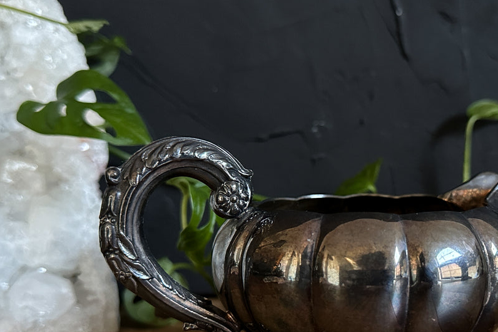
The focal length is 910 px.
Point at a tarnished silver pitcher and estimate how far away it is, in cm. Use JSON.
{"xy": [333, 289], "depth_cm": 29.1}
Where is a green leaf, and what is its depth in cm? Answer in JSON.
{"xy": [79, 114], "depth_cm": 36.4}
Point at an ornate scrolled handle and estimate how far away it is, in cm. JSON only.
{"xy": [147, 267], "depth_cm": 31.3}
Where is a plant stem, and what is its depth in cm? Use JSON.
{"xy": [9, 9], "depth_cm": 40.4}
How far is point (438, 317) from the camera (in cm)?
29.6
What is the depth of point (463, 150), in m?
0.51
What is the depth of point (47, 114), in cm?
36.9
